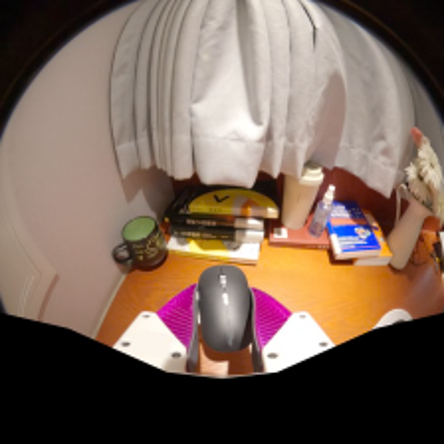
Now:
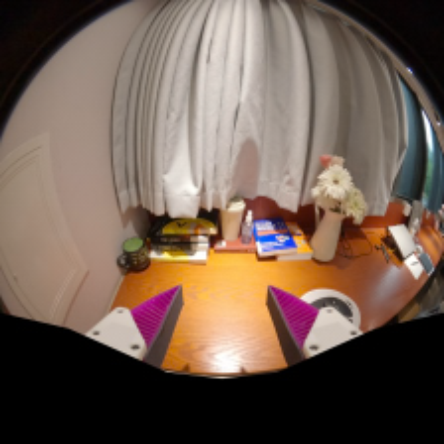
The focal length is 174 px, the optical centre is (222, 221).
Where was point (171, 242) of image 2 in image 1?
[203, 226]
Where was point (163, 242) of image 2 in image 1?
[190, 226]
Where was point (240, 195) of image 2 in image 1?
[315, 160]
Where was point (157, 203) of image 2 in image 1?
[179, 154]
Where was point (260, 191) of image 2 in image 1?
[337, 160]
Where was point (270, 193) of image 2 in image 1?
[351, 165]
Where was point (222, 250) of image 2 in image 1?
[282, 244]
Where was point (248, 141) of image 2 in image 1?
[336, 76]
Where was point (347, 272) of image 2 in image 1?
[414, 285]
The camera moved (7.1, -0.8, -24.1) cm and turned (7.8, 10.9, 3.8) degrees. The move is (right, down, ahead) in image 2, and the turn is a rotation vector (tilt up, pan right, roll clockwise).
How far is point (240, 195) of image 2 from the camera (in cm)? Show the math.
Match in image 1: (315, 160)
Lens distortion: too large to triangulate
Depth by eye ≈ 63.3 cm
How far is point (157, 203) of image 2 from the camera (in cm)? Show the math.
Match in image 1: (179, 154)
Lens distortion: too large to triangulate
Depth by eye ≈ 48.2 cm
